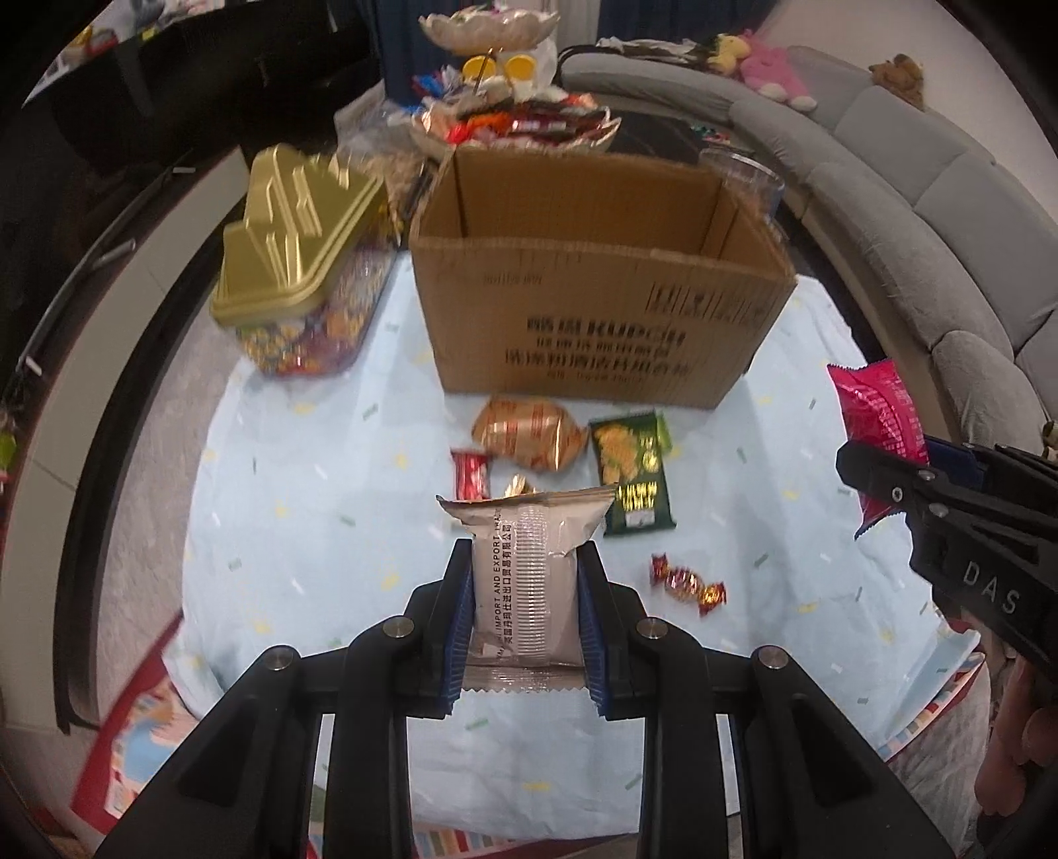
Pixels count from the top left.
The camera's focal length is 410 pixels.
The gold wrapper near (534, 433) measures 5 centimeters across.
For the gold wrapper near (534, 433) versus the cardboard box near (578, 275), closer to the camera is the cardboard box.
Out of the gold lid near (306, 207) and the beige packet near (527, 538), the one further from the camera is the gold lid.
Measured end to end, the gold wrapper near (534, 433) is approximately 7 centimeters.
